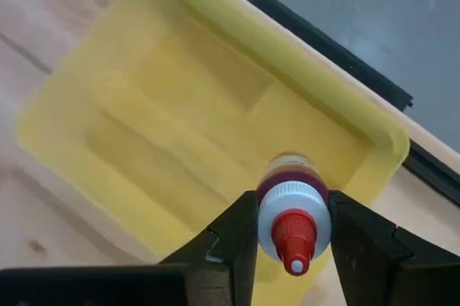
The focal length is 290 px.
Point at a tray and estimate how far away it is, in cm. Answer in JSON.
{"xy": [157, 133], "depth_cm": 28.4}
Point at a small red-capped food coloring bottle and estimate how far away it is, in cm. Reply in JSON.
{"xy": [292, 215], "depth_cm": 9.5}
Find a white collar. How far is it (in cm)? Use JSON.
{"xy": [268, 212], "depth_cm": 9.9}
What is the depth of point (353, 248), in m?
0.085
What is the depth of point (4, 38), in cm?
29.4
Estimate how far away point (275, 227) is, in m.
0.095
